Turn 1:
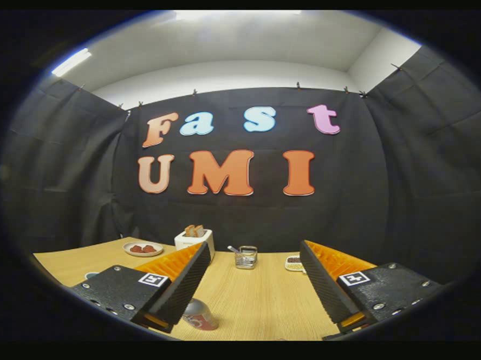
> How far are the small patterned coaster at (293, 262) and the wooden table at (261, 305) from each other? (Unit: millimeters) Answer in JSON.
{"answer_mm": 316}
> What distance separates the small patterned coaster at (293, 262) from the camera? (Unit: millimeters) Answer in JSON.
{"answer_mm": 620}
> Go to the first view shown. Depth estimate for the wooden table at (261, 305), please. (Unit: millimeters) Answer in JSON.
{"answer_mm": 348}
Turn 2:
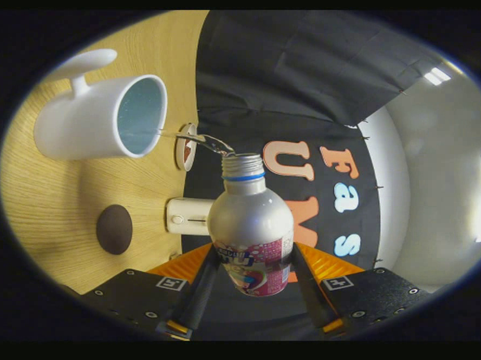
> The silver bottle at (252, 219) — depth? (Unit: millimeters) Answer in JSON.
{"answer_mm": 104}
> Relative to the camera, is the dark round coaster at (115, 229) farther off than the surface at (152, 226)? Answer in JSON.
{"answer": false}
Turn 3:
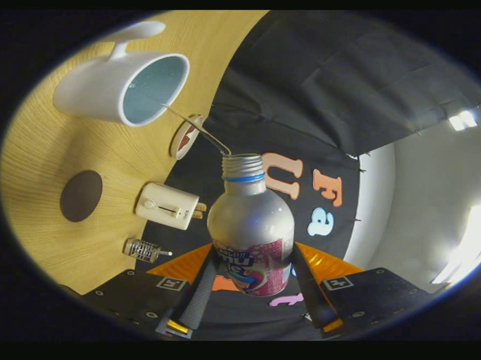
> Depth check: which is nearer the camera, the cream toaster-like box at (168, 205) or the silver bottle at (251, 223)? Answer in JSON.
{"answer": "silver bottle"}
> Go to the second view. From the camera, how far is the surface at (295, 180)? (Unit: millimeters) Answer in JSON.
{"answer_mm": 895}
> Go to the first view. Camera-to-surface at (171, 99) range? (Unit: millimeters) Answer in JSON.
{"answer_mm": 1063}
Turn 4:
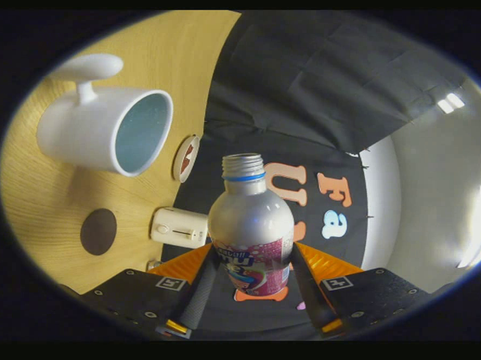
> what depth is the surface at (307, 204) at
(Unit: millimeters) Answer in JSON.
{"answer_mm": 915}
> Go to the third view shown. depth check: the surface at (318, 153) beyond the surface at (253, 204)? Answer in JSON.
{"answer": true}
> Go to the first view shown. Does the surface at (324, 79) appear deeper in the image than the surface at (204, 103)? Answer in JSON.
{"answer": true}
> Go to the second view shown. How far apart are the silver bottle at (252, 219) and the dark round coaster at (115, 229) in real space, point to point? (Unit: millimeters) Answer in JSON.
{"answer_mm": 226}
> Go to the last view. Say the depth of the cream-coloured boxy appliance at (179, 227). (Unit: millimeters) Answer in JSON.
{"answer_mm": 460}
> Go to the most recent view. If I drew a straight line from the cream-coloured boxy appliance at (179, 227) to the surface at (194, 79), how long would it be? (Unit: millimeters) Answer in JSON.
{"answer_mm": 463}
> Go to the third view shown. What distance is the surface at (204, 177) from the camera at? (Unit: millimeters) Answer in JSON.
{"answer_mm": 820}
